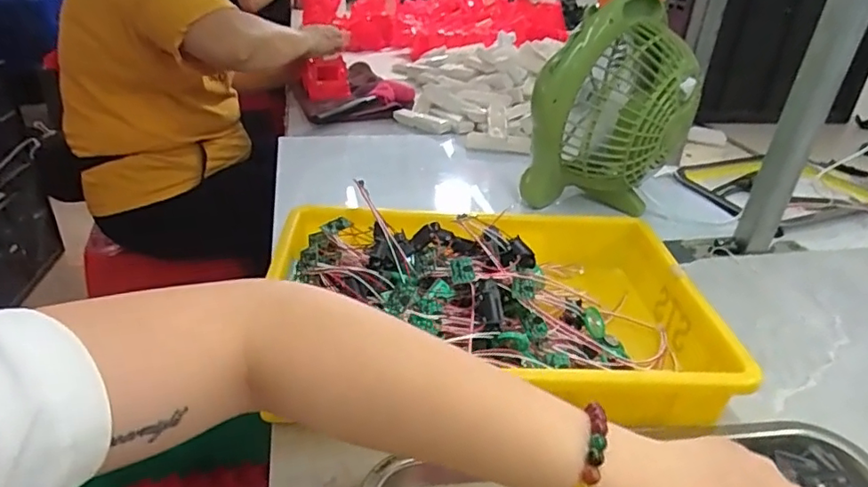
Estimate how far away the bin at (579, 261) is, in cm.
48.9
